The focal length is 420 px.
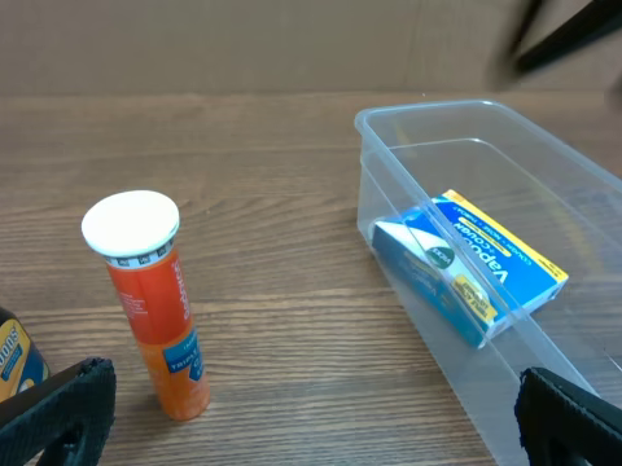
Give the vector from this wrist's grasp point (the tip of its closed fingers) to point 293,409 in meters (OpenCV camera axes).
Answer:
(-0.010, 0.069, 0.150)

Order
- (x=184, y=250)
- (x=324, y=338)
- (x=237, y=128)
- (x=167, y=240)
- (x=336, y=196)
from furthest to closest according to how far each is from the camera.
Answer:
(x=237, y=128)
(x=336, y=196)
(x=184, y=250)
(x=324, y=338)
(x=167, y=240)

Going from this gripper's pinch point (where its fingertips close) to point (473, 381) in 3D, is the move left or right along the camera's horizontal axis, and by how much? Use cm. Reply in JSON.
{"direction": "right", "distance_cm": 8.9}

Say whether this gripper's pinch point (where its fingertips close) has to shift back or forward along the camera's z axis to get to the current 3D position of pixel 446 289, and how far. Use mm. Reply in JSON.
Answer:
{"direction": "forward", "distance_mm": 139}

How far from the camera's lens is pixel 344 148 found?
18.74 inches

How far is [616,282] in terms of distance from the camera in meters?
0.276

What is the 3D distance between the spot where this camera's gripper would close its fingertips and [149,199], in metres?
0.104

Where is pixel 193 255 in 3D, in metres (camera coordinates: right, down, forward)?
(-0.094, 0.018, 0.337)

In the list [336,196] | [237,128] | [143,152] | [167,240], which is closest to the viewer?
[167,240]

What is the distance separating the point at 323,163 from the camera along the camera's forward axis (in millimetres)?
450

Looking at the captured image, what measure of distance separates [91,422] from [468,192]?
347 mm

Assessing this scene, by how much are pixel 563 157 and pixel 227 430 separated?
0.281 m

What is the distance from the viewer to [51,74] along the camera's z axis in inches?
20.96

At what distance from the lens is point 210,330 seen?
0.284 m

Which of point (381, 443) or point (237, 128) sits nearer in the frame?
point (381, 443)

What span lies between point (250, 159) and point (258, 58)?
185mm

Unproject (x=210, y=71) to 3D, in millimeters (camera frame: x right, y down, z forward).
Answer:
(-133, -213, 556)

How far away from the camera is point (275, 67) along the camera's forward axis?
564 mm

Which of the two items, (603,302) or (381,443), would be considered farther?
(603,302)

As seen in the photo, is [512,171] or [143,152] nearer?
[512,171]

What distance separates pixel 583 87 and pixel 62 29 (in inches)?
28.52

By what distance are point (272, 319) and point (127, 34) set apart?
426 millimetres

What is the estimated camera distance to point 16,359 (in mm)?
205

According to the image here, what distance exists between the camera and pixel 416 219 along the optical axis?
251 mm

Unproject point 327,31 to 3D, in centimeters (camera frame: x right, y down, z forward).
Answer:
(2.1, -26.0, 54.3)

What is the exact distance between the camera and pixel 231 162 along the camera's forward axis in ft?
1.455

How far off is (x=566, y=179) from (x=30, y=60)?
23.62 inches
